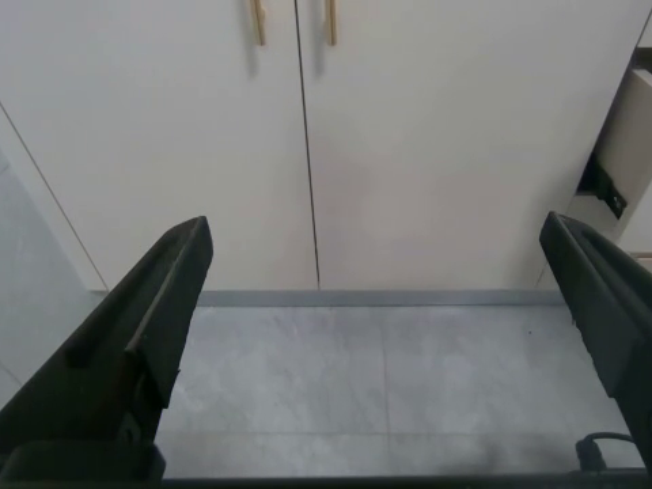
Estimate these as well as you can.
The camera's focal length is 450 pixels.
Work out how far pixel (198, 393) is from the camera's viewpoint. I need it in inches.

31.6 inches

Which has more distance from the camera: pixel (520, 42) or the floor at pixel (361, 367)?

The floor at pixel (361, 367)

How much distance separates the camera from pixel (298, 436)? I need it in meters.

0.745 meters

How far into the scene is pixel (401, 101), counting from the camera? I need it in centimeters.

57.5 centimeters

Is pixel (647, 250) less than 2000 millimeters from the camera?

Yep

